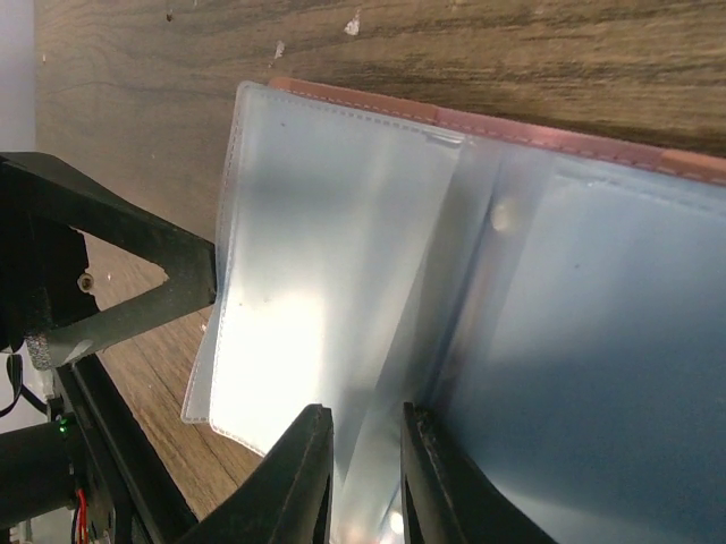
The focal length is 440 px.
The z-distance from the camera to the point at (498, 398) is 0.09 metres.
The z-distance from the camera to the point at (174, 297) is 0.12 metres.
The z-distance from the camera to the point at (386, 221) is 0.10 metres.
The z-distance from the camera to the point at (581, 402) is 0.08 metres.
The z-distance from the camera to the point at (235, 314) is 0.12 metres.
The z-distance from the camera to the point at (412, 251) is 0.10 metres.
